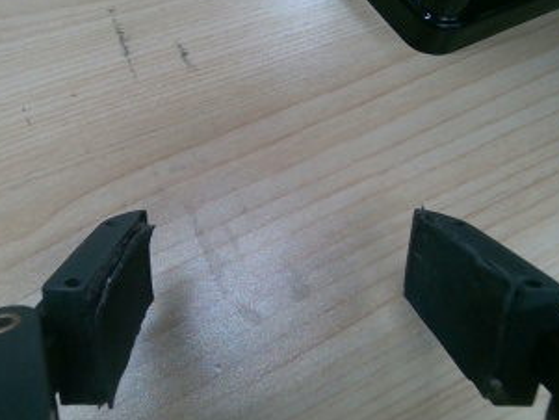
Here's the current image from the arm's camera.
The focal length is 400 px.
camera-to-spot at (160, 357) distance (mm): 109
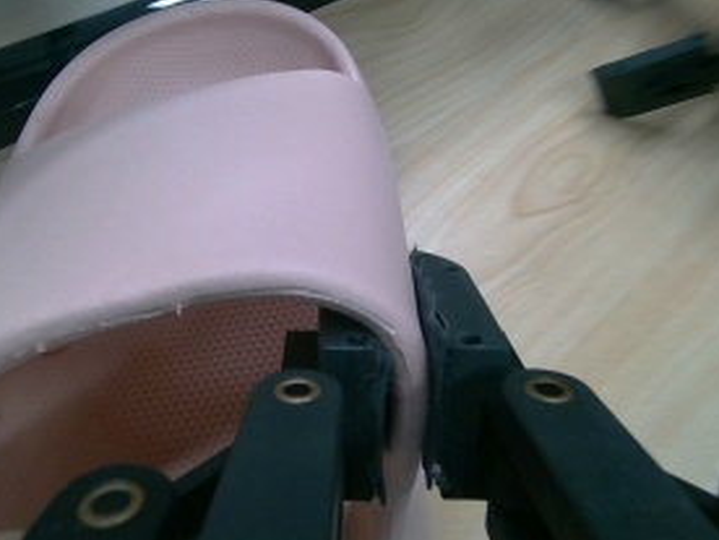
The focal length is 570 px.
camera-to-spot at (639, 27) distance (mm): 277
